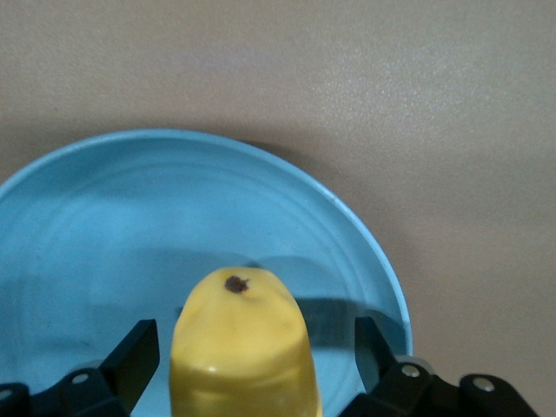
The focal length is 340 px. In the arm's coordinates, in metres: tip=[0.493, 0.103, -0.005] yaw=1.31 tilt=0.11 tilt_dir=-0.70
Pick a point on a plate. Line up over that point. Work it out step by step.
Plate: at (116, 221)
Going straight down, the gripper lands at: (257, 332)
Error right in the image ~ -0.059 m
Error up in the image ~ 0.058 m
Image right, in the arm's axes = (cos(yaw), sin(yaw)) = (cos(1.31), sin(1.31)) = (0.258, 0.966)
Image up, in the arm's axes = (-sin(yaw), cos(yaw)) = (-0.966, 0.258)
Move = error right * image right + error up * image up = -0.059 * (0.258, 0.966) + 0.058 * (-0.966, 0.258) = (-0.071, -0.042) m
New position = tip + move = (0.493, 0.103) + (-0.071, -0.042) = (0.422, 0.061) m
Distance to move = sqrt((-0.071)**2 + (-0.042)**2) = 0.082 m
Lined up already (within 0.02 m)? 0.082 >= 0.02, so no
